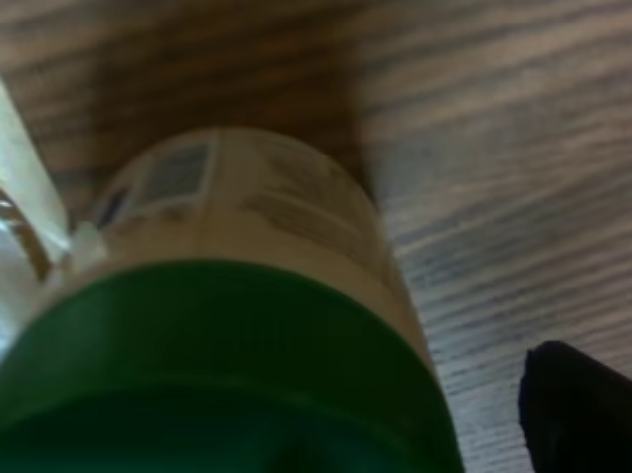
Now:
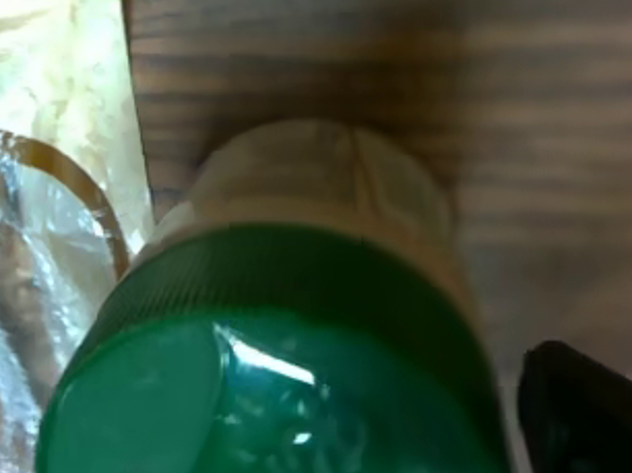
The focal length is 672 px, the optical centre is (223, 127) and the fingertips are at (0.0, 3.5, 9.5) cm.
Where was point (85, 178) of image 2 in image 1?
out of view
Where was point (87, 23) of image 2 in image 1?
out of view
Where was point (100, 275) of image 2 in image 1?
[14, 274]
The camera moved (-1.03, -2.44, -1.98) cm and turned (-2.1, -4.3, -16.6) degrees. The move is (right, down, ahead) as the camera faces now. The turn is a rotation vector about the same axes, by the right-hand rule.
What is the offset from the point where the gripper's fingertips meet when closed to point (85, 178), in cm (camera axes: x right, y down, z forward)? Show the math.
Match in image 1: out of view, so can't triangulate
Estimated depth: about 16.8 cm
Right of the camera = (x - centre x) * depth / focal length = (85 - 223) * 16.8 / 672 = -3.5 cm
Down from the camera = (y - centre y) * depth / focal length = (178 - 127) * 16.8 / 672 = 1.3 cm
From the fingertips = (right, down, depth) - fingertips = (-3.5, 1.3, 16.8) - (0.0, 3.5, 9.5) = (-3.5, -2.2, 7.3) cm
Between the fingers? no
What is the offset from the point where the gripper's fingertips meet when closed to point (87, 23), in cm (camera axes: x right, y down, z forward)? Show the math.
Match in image 1: out of view, so can't triangulate
Estimated depth: about 15.6 cm
Right of the camera = (x - centre x) * depth / focal length = (87 - 223) * 15.6 / 672 = -3.2 cm
Down from the camera = (y - centre y) * depth / focal length = (23 - 127) * 15.6 / 672 = -2.4 cm
From the fingertips = (right, down, depth) - fingertips = (-3.2, -2.4, 15.6) - (0.0, 3.5, 9.5) = (-3.2, -5.9, 6.1) cm
Between the fingers? no
